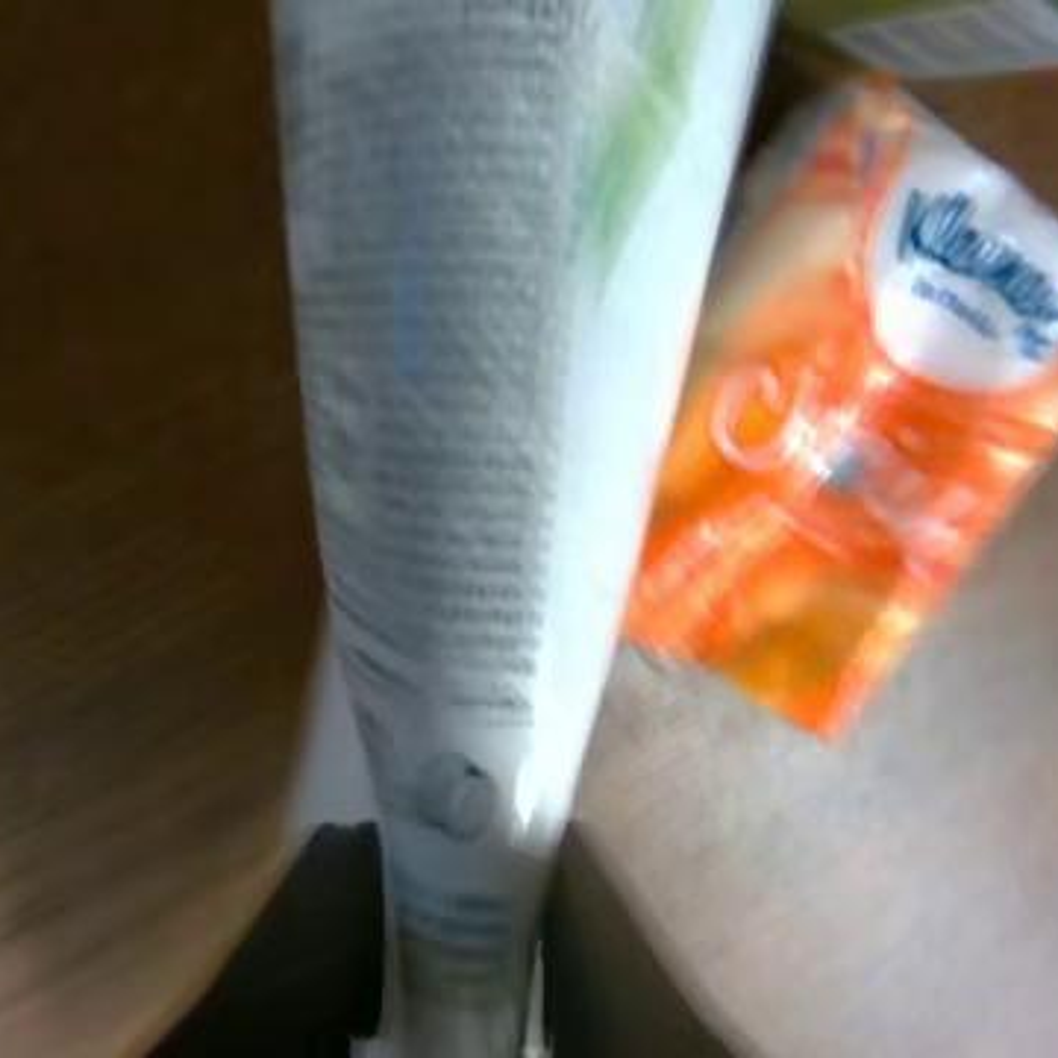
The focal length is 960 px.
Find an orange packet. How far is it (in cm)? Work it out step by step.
Pixel: (921, 321)
Endpoints: (649, 647), (1008, 173)
Span in the image = √((1008 − 649)² + (647 − 173)²) = 595 px
True span ≈ 7.5 cm
Depth = focal length × true span / span in the image = 960 × 7.5 / 595 = 12.1 cm
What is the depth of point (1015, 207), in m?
0.118
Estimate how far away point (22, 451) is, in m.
0.123
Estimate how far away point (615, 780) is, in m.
0.168
